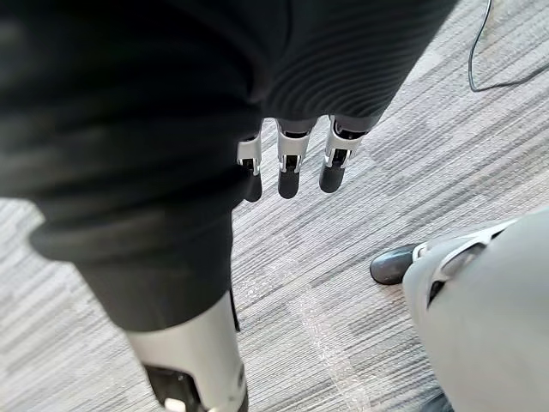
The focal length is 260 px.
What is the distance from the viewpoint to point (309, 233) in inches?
23.48

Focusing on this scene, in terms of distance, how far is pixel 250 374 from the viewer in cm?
61.1

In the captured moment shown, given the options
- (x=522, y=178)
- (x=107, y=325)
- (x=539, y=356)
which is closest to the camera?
(x=539, y=356)

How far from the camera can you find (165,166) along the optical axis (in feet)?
0.156

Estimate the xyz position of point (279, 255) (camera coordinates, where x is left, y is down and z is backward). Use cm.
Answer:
(-2.6, 9.2, -61.5)

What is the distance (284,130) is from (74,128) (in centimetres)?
11.5

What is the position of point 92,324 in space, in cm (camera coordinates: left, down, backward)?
(52.8, 32.5, -78.0)

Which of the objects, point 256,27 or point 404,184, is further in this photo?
point 404,184

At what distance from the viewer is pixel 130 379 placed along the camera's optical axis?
2.322 ft

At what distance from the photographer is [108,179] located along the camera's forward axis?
0.044 m

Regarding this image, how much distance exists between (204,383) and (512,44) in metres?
0.796

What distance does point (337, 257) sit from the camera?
1.874ft

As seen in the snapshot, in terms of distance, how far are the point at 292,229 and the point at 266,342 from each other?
26.8 centimetres

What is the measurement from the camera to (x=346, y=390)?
0.540 meters

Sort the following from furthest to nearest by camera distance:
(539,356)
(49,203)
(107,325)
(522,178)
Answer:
(107,325), (522,178), (539,356), (49,203)

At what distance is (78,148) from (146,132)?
10mm

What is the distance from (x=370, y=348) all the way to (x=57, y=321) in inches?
37.26

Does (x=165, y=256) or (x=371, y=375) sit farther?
(x=371, y=375)

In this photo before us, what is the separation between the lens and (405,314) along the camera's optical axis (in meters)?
0.518

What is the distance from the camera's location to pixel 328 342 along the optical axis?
56.0 cm

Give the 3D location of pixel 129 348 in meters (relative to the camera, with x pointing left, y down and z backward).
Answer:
(0.386, 0.365, -0.722)

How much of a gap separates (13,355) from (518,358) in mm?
1363
